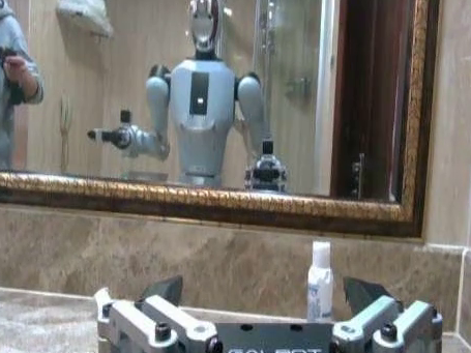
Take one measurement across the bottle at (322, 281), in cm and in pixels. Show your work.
Actual span ≈ 3.7 cm
Edge pixels: (307, 281), (332, 281)
Apparent span = 332 - 307 = 25 px
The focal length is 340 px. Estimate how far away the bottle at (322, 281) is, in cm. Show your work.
Depth = focal length · actual span / apparent span = 340 · 3.7 / 25 = 50.3 cm
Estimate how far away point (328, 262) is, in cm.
51.2
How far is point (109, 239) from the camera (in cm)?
65.6
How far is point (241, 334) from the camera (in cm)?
13.6
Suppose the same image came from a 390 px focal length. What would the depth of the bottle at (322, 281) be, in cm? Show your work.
Depth = focal length · actual span / apparent span = 390 · 3.7 / 25 = 57.7 cm
